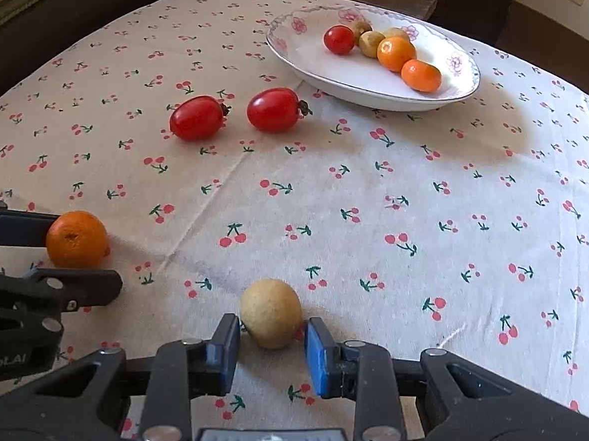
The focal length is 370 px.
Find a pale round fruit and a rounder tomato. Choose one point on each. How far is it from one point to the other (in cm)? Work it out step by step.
Pale round fruit: at (271, 314), depth: about 13.8 cm
Rounder tomato: at (274, 109), depth: about 23.4 cm
Difference in the image plane: about 11.3 cm
Depth difference = 23.4 - 13.8 = 9.6 cm
Straight-line distance = sqrt(difference in the image plane^2 + depth difference^2) = sqrt(11.3^2 + 9.6^2) = 14.8 cm
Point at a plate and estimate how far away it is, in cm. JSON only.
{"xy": [352, 75], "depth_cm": 28.8}
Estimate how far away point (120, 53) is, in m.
0.314
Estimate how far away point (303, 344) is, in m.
0.169
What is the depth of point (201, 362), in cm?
9.9
